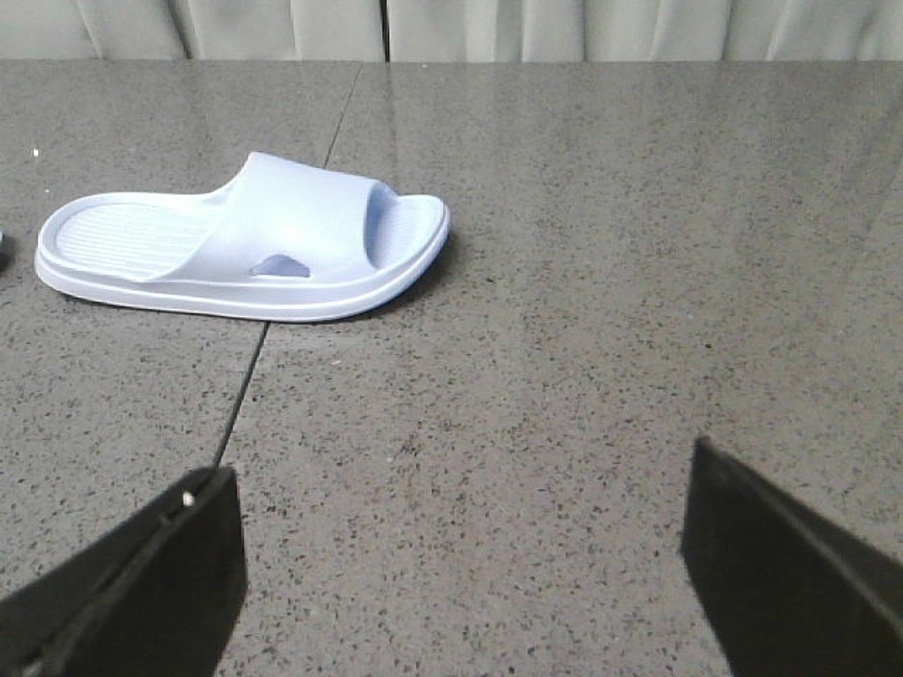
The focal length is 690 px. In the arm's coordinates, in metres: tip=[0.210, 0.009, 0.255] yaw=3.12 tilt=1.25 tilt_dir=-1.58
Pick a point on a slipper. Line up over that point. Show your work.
Slipper: pixel (297, 243)
Where the gripper would land: below the picture
Offset right in the picture ≈ -0.090 m
Offset up in the picture ≈ 0.247 m
Picture right, in the arm's axes = (cos(yaw), sin(yaw)) = (cos(3.12), sin(3.12)) = (-1.000, 0.022)
Picture up, in the arm's axes = (-sin(yaw), cos(yaw)) = (-0.022, -1.000)
Move = offset right × picture right + offset up × picture up = -0.090 × (-1.000, 0.022) + 0.247 × (-0.022, -1.000) = (0.085, -0.249) m
Target = tip + move = (0.210, 0.009) + (0.085, -0.249) = (0.295, -0.240) m
Length of the move = √(0.085² + (-0.249)²) = 0.263 m
Lined up before moving (within 0.02 m)? 0.263 ≥ 0.02, so no
